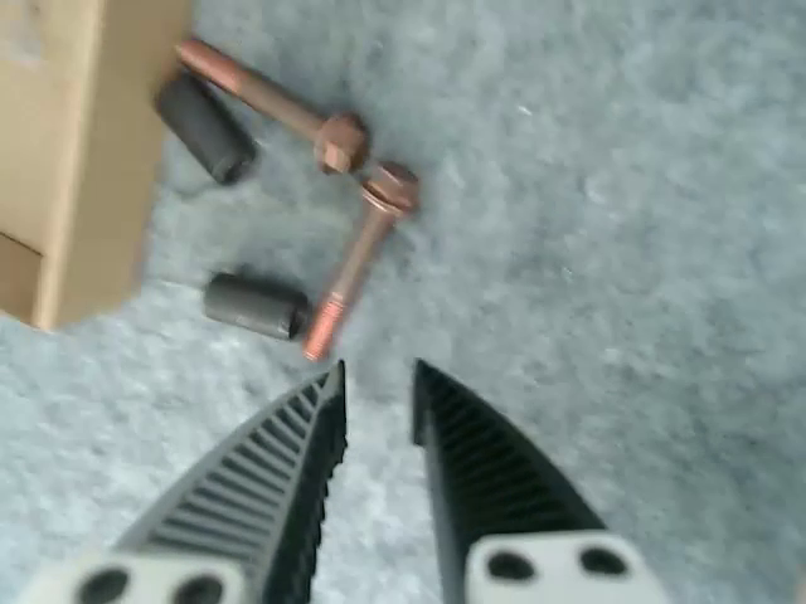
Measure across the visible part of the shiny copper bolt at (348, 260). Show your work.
Real size ≈ 6.2 cm
Edges: (313, 318), (406, 168)
Size in pixels = √((406 - 313)² + (318 - 168)²) = 176 px
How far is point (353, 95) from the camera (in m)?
0.176
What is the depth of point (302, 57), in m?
0.178
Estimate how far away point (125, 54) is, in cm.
18.2
